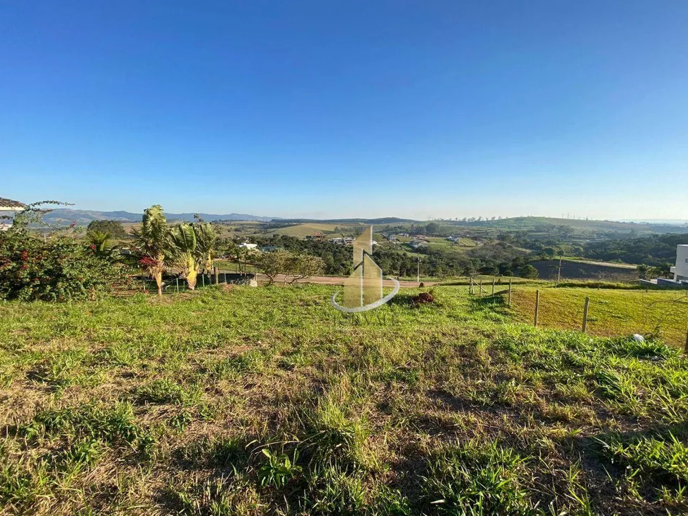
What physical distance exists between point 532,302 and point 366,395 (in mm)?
11318

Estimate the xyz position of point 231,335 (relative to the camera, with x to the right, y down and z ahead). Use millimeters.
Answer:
(-1623, 1125, 4383)

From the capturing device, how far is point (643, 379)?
2630 mm

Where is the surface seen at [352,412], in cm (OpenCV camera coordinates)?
(6, 114, 224)

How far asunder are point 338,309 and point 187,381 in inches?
190

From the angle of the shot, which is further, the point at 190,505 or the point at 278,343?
the point at 278,343

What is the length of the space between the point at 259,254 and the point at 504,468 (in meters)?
14.5

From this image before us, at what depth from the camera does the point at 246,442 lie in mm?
1930

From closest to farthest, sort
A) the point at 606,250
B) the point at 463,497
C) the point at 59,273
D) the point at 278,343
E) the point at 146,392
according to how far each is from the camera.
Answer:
the point at 463,497
the point at 146,392
the point at 278,343
the point at 59,273
the point at 606,250

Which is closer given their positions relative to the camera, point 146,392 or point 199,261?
point 146,392

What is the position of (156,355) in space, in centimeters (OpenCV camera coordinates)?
(-213, 111, 345)

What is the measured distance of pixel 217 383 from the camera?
9.05ft

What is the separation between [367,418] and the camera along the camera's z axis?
218cm

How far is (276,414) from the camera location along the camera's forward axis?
89.2 inches

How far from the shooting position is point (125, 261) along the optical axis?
9.24 metres

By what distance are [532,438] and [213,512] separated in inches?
73.2

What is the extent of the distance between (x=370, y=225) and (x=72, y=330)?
4.59m

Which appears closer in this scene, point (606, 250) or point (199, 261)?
point (199, 261)

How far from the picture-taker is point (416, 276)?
111 feet

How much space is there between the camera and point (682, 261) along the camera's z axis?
31.3 metres

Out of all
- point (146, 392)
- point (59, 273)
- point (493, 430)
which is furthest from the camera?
point (59, 273)

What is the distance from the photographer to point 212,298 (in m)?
8.66

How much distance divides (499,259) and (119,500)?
217ft
